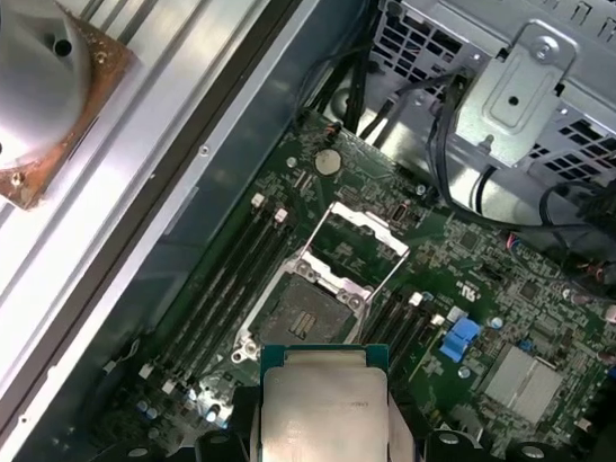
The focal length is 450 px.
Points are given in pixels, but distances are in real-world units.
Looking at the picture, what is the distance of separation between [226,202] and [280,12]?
0.15m

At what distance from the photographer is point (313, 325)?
0.33 meters

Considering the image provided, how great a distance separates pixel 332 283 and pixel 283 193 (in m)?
0.08

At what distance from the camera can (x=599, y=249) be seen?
0.34 metres

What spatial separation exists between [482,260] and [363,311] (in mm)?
100

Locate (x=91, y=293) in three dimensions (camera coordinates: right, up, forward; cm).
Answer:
(-9.2, -2.7, 18.7)

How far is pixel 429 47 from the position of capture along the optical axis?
0.986 feet

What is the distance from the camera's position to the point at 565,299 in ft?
1.11

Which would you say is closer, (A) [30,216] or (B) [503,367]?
(B) [503,367]

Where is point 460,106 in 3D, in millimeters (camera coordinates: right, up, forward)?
(92, 75, 270)

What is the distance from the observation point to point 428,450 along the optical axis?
4.18 inches

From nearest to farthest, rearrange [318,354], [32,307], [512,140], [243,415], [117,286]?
[243,415]
[318,354]
[117,286]
[512,140]
[32,307]

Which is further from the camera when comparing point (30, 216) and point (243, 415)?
point (30, 216)

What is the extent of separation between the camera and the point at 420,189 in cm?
34.3

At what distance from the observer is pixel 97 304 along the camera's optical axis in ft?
0.61

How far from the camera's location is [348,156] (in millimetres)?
345

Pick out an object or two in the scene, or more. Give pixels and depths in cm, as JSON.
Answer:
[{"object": "cpu", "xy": [323, 427], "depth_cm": 14.9}]

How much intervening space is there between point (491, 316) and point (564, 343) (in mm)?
58
